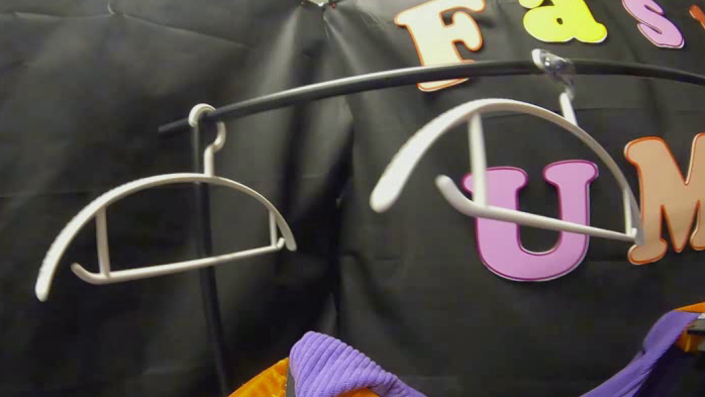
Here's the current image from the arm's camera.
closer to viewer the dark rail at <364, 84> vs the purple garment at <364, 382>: the purple garment
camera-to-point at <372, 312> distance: 77.7 cm
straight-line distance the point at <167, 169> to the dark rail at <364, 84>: 37.6 cm
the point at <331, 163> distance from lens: 77.7 cm
